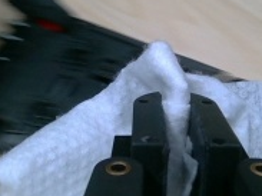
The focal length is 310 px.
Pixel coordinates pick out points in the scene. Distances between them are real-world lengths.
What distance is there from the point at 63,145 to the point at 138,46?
6.5 centimetres

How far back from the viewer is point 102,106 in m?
0.098

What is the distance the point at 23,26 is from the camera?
0.473 feet

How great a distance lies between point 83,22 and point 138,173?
0.320 ft

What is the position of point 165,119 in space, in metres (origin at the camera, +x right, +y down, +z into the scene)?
(0.009, 0.006, 0.085)

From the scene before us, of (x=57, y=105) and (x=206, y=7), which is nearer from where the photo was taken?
(x=57, y=105)

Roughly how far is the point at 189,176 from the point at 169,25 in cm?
13.2

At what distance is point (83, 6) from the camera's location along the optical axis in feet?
0.704

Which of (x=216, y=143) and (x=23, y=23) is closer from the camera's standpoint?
(x=216, y=143)

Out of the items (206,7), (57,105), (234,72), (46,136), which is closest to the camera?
(46,136)

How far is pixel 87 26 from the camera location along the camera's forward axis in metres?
0.143

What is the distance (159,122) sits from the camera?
0.080 meters

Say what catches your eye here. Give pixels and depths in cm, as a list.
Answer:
- white wet wipe (75,155): 9.0 cm

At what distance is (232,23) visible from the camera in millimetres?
193

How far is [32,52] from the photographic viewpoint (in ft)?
0.453

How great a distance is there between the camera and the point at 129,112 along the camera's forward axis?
9.7 cm

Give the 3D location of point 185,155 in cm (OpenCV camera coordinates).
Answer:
(1.5, 1.6, 8.6)
